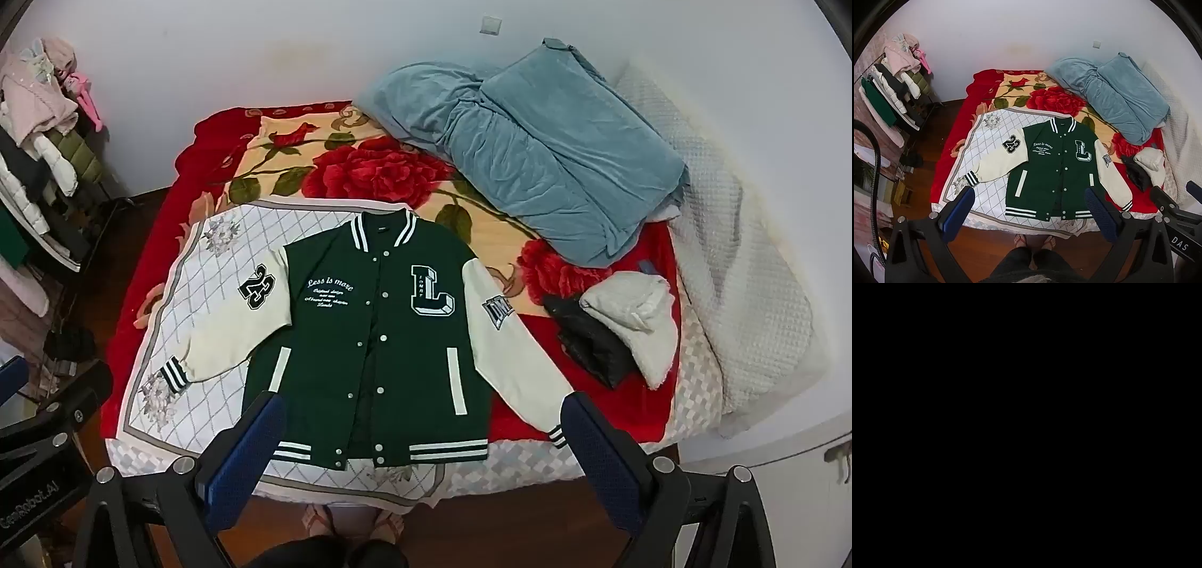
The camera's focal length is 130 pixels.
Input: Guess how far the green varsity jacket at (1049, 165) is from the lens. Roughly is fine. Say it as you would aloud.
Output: eight hundred fourteen millimetres
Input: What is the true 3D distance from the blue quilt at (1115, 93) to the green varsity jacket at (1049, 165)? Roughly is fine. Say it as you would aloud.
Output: eight hundred fifty-nine millimetres
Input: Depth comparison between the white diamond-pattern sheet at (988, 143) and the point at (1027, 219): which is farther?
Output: the white diamond-pattern sheet at (988, 143)
